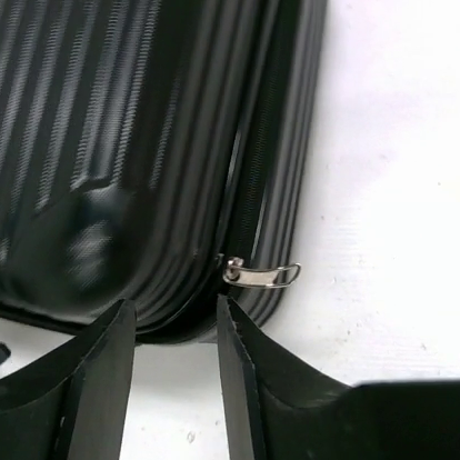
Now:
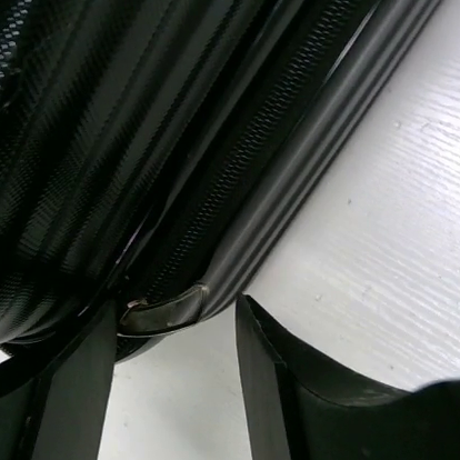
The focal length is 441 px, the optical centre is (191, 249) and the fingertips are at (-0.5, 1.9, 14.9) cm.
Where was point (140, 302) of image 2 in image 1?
[233, 257]
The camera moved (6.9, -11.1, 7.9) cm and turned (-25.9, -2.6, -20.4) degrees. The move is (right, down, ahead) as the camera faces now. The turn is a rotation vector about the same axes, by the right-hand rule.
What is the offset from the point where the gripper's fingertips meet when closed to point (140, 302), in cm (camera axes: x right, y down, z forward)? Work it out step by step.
In image 1: (233, 257)
Lens distortion: small
Without the rotation = (233, 257) rotated by (25.9, 2.6, 20.4) degrees = (290, 69)
Disparity in y = 69 − 302 = -233 px
Pixels from centre = 69 − 249 = -180 px
Depth = (focal length × move down − pixels from centre × move ahead) / disparity = (441 × (-11.1) − (-180) × 7.9) / (-233) = (-4895.1 − (-1422)) / (-233) = -3473.1 / (-233) = 14.9 cm
Right of the camera = (x − centre x) × depth / focal length = (140 − 191) × 14.9 / 441 = -1.7 cm
Down from the camera = (y − centre y) × depth / focal length = (302 − 249) × 14.9 / 441 = 1.8 cm
From the fingertips = (right, down, depth) − fingertips = (-1.7, 1.8, 14.9) − (-0.5, 1.9, 14.9) = (-1.2, -0.1, 0.0) cm
Would closing now pinch that exact spot? yes
